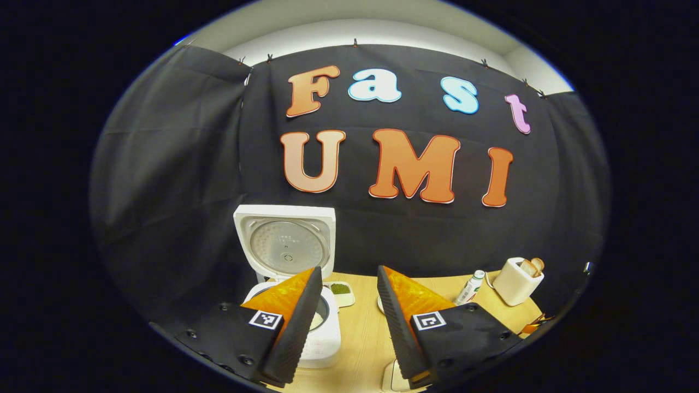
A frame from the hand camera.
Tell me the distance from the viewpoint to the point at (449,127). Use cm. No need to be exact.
58 centimetres

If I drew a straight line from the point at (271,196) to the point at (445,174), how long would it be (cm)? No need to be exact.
86 centimetres

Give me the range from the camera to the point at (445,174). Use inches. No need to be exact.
24 inches

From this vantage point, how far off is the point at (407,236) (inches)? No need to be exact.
28 inches

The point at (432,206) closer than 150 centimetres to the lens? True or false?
true

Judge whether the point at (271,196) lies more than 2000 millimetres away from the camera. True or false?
false

